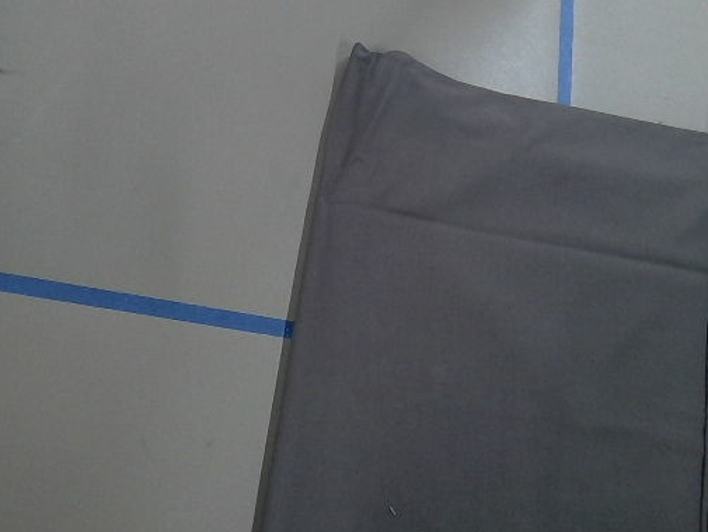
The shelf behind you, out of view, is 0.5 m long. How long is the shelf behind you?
0.5 m
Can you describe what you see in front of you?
A dark grey piece of fabric lies on a pale, plain surface, covering much of the right side of the view. It has a crease running across it near the top and a slightly bunched upper left corner. Strips of blue tape are stuck to the surface, one coming in from the left and one at the top.
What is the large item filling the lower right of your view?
A dark grey piece of fabric.
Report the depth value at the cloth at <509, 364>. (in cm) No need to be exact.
40
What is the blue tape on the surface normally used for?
Tape like this is normally used for masking or marking out areas on a surface.
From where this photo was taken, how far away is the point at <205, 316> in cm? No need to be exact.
36
